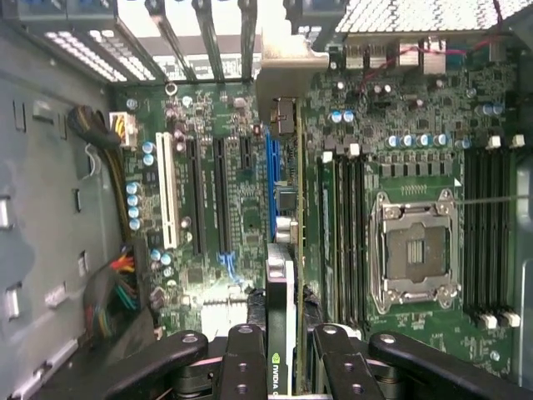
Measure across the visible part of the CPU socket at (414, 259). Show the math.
Actual size ≈ 8.5 cm
Opposite edges: (412, 202), (416, 302)
Apparent size = √((416 − 412)² + (302 − 202)²) = 100 px
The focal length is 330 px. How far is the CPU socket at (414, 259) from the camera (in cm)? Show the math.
Distance = focal length × actual size / apparent size = 330 × 8.5 / 100 = 28.1 cm
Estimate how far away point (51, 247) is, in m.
0.168
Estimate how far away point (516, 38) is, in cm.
24.0
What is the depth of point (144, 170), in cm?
25.1
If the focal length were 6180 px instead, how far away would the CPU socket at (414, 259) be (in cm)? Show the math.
Distance = focal length × actual size / apparent size = 6180 × 8.5 / 100 = 525.3 cm
